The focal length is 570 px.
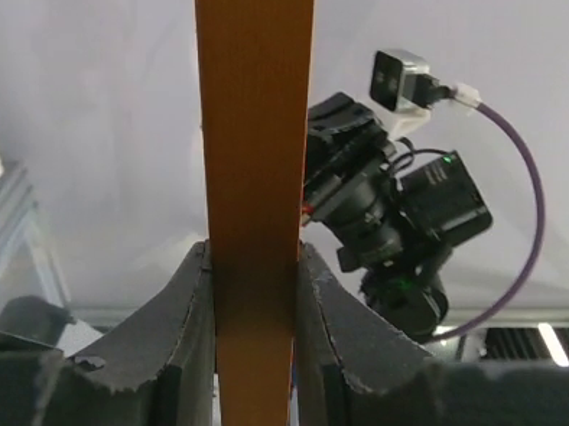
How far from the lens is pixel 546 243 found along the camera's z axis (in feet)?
2.94

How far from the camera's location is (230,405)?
6.08 inches

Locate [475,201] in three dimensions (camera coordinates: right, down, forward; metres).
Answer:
(0.154, -0.010, 0.462)

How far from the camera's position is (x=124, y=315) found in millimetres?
974

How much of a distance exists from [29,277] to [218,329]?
784mm

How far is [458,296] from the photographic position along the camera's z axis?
0.96m

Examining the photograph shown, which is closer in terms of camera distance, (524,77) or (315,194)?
(315,194)

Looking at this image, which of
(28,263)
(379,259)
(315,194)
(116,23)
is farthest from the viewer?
(28,263)

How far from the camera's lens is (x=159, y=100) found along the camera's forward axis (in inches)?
29.82

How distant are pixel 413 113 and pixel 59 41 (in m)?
0.49

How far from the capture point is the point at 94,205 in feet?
2.80

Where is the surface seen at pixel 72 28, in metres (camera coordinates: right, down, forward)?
(-0.267, -0.233, 0.694)

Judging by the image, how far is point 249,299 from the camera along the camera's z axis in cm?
13.6

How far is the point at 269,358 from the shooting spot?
14.6 centimetres

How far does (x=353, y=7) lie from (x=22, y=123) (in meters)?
0.47

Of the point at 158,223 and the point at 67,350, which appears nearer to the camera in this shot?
the point at 67,350

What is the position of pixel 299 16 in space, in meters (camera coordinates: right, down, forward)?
(0.003, -0.034, 0.096)

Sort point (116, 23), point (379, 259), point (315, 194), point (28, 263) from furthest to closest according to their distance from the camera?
point (28, 263), point (116, 23), point (379, 259), point (315, 194)

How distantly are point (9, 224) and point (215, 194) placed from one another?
0.75 m

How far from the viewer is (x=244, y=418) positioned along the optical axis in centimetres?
15.7

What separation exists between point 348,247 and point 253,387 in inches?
13.54

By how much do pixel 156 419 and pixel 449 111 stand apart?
2.482 feet

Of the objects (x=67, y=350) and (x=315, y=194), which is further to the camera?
(x=67, y=350)
